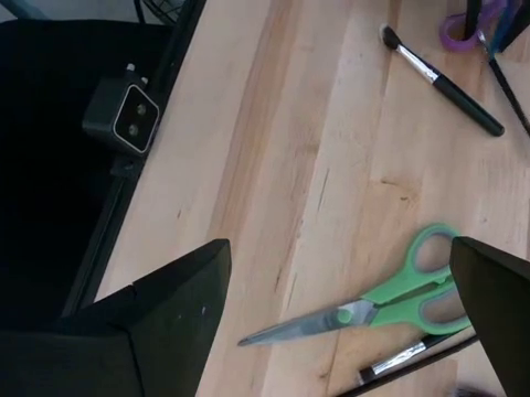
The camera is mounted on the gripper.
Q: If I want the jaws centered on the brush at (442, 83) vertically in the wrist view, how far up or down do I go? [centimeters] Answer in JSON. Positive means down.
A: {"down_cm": -3.8}
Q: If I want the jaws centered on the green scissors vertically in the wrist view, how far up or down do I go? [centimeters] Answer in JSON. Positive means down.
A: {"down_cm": 11.4}
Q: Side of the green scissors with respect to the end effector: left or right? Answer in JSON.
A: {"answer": "right"}
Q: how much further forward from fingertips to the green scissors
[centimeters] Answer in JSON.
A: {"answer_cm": 11.7}
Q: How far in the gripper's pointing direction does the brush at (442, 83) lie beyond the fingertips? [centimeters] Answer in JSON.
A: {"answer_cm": 22.7}
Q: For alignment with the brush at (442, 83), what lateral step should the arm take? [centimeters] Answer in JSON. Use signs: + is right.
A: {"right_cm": 9.6}
